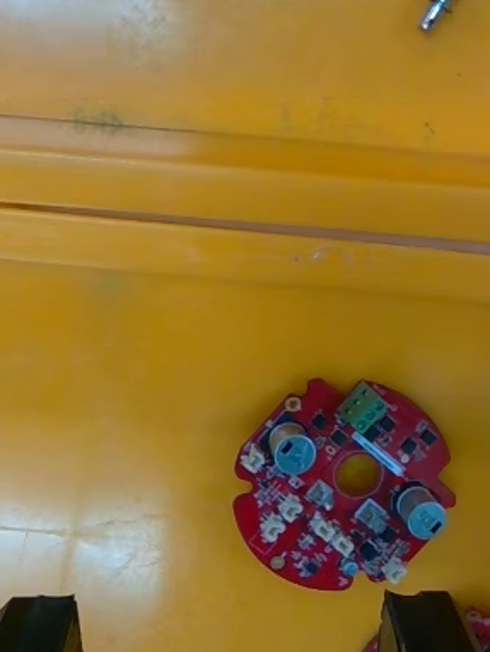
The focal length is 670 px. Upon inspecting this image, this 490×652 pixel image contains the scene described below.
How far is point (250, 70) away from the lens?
23.4 cm

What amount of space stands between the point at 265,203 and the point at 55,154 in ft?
0.194

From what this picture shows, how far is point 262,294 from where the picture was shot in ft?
0.856

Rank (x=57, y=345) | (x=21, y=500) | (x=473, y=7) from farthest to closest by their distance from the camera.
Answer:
(x=21, y=500) > (x=57, y=345) > (x=473, y=7)

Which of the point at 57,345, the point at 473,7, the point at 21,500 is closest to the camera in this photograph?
the point at 473,7

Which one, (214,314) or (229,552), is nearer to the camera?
(214,314)

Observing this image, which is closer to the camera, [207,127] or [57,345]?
[207,127]

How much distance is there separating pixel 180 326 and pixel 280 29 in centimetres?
11.6

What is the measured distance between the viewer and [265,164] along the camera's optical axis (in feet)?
0.768

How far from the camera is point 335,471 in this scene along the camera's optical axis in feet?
0.907

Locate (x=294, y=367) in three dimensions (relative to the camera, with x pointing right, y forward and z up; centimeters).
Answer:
(2.0, 27.1, -1.7)

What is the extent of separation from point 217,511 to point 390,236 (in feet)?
0.510

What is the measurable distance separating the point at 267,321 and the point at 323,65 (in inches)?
3.83

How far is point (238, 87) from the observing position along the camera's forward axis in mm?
236

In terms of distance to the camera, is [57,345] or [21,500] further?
[21,500]

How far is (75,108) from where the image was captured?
0.775 ft

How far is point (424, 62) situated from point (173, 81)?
8.9cm

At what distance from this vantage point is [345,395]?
276mm

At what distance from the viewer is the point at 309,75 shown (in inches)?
9.25

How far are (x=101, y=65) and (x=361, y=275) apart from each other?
0.396ft

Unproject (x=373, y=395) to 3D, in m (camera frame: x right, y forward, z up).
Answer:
(0.050, 0.263, -0.027)

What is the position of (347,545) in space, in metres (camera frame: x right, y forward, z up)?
(0.042, 0.278, -0.089)

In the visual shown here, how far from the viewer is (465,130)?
0.243 metres
